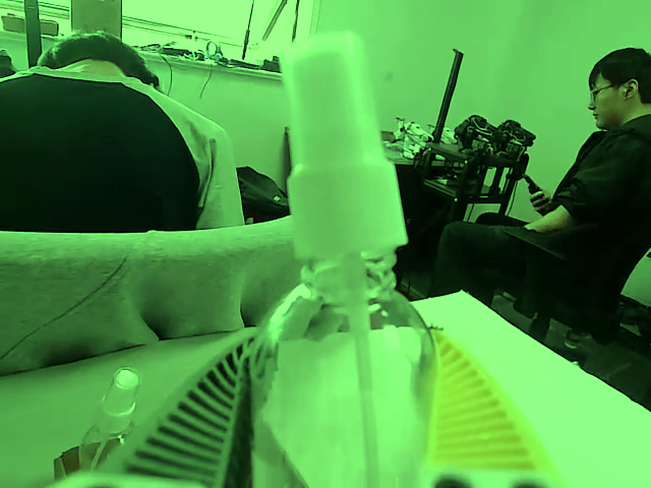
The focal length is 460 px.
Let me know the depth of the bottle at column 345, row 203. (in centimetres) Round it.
9cm

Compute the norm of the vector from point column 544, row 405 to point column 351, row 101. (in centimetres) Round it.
61cm

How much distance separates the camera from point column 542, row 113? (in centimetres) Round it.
310cm

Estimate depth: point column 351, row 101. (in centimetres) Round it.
9cm

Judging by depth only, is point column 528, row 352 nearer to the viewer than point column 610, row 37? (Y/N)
Y

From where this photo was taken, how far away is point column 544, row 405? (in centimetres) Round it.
58cm

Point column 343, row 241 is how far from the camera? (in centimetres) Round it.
9cm

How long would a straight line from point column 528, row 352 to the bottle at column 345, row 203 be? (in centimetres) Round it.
69cm

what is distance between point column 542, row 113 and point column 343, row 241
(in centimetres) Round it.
345cm

